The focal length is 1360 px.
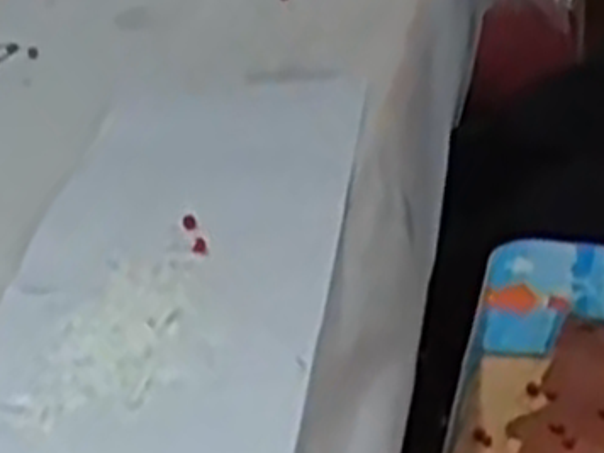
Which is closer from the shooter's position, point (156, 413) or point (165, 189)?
point (156, 413)

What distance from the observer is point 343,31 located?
0.845m

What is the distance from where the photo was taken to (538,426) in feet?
2.639

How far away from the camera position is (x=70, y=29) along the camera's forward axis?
928 mm

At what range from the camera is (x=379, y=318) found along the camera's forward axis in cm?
65.0

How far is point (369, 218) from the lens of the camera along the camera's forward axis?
0.675 meters

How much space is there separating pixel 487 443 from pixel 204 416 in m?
0.328

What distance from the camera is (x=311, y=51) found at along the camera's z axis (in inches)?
32.75

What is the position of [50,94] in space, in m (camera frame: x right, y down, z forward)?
(-0.150, -0.079, 0.824)

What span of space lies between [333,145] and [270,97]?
0.287ft

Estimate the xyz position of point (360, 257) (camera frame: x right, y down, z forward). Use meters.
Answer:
(0.028, 0.014, 0.641)

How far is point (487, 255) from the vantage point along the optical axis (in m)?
0.994

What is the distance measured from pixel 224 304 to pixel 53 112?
25.7 cm

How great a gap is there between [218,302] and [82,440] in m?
0.103

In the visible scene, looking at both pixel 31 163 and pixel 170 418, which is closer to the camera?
pixel 170 418

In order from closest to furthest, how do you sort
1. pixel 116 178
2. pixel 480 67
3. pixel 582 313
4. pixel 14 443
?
pixel 14 443, pixel 116 178, pixel 582 313, pixel 480 67

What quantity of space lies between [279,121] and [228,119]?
30 mm

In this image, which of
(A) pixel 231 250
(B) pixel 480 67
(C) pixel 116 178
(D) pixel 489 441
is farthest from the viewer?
(B) pixel 480 67

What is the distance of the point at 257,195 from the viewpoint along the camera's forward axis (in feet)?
2.211

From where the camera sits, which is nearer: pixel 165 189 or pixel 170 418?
pixel 170 418

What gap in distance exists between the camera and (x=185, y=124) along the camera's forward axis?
2.524 feet

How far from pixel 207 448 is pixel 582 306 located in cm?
49.6

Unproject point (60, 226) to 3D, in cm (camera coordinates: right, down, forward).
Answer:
(-11.7, 0.0, 67.0)
